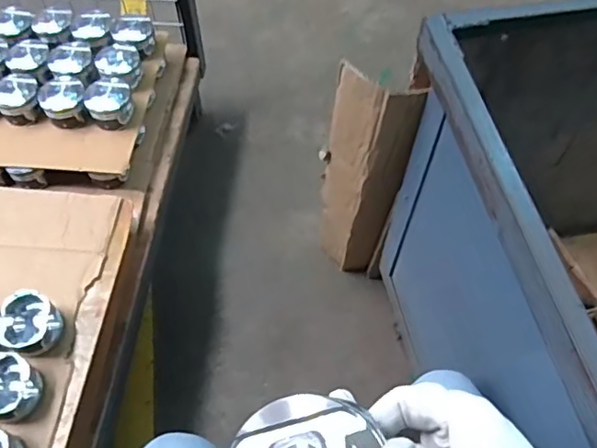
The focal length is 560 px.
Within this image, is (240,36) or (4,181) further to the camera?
(240,36)

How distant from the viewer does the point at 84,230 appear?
3.107 ft

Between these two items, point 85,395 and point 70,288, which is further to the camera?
point 70,288

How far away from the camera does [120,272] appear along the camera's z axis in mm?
933

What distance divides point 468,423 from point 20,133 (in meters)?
1.031

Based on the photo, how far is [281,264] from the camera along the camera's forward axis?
47.02 inches

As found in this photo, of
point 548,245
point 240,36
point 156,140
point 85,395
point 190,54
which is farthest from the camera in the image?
point 240,36

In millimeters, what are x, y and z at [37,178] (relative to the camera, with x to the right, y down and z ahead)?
(-499, -86, 1060)

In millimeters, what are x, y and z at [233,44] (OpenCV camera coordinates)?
(-168, -457, 1453)

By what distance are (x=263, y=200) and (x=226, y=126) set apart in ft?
0.770

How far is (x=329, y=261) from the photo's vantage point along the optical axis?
119.4 cm

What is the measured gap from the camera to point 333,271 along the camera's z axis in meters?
1.187

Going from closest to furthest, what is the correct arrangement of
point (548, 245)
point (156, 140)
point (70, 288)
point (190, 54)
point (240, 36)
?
point (548, 245) < point (70, 288) < point (156, 140) < point (190, 54) < point (240, 36)

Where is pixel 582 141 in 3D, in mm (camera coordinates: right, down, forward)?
(389, -112, 783)

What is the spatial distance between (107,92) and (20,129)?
0.622ft

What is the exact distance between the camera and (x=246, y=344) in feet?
3.692

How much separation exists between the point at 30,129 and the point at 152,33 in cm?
31.4

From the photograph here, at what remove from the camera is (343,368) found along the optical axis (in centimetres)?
108.2

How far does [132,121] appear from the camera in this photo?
1.070 meters

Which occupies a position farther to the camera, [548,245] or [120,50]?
[120,50]

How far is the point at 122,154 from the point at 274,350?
0.481 m

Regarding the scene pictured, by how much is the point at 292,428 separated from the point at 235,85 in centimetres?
125.2

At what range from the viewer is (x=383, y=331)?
1108 mm
